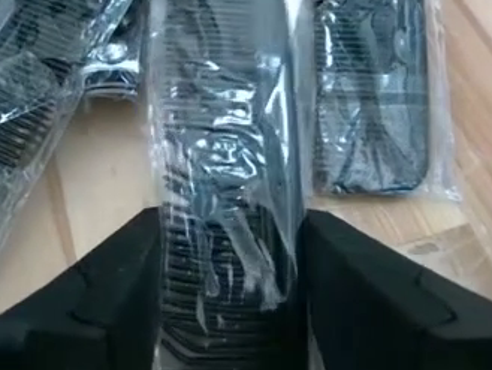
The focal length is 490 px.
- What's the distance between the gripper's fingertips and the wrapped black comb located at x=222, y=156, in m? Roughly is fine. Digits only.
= 0.02
